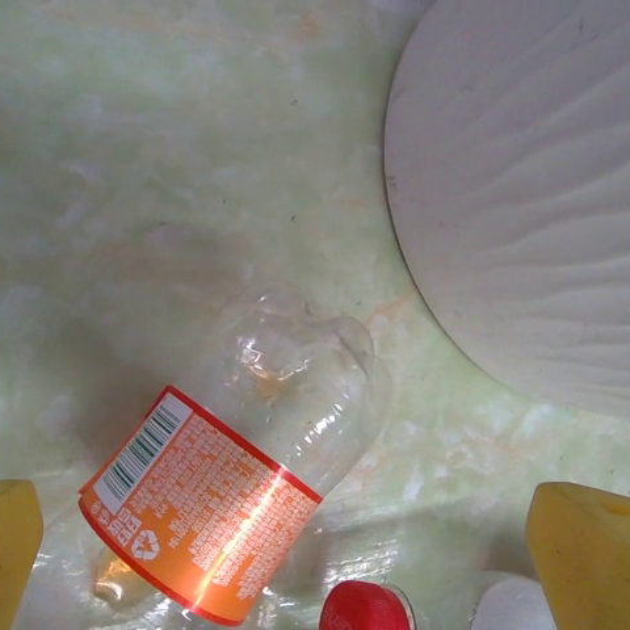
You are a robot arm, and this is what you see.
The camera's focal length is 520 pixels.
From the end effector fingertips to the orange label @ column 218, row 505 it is 4.2 centimeters.
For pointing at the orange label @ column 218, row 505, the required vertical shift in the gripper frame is down.
